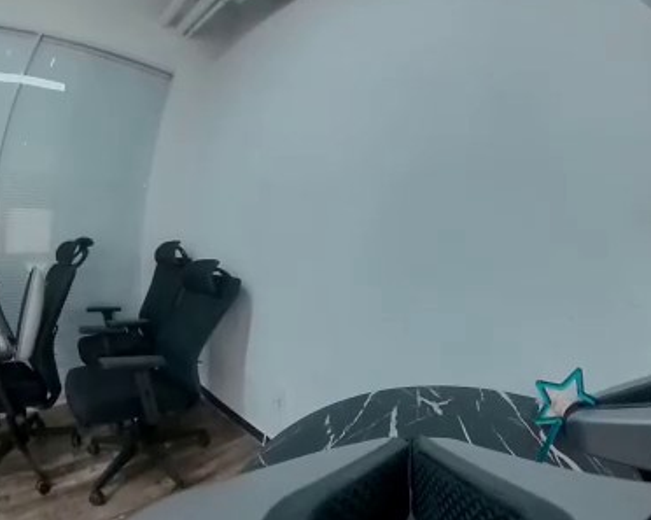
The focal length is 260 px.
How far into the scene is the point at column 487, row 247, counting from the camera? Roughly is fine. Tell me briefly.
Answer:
Looks like 0.6 m.
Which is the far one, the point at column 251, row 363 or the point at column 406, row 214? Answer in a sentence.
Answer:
The point at column 251, row 363 is further.
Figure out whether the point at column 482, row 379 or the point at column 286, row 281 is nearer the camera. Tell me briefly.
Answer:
Should be the point at column 482, row 379.
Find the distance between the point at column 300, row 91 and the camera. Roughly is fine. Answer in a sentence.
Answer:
The depth is 1.3 m.
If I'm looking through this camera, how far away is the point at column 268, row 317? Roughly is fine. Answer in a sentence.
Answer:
I'd say 1.3 m.
